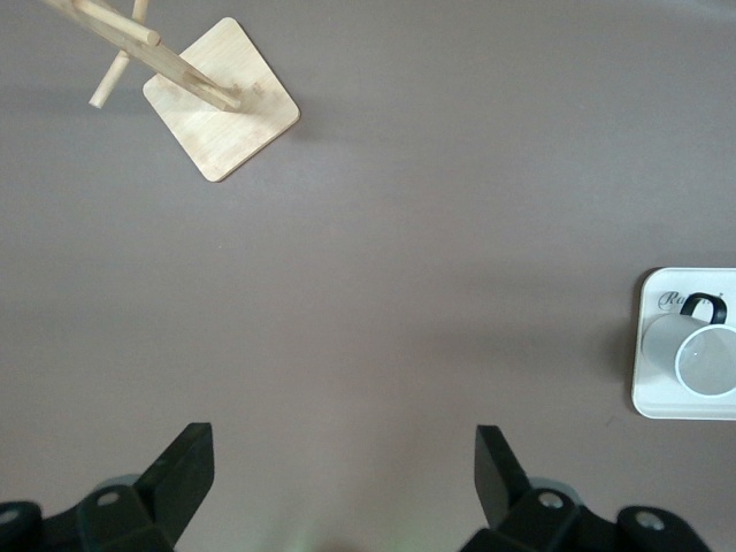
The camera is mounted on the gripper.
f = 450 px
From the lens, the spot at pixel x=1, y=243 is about 65 cm away.
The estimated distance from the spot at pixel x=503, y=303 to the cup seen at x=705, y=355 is 30 cm.
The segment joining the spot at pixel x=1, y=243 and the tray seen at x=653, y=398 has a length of 98 cm.
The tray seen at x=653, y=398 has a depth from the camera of 64 cm.
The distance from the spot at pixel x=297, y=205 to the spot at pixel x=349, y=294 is 15 cm.
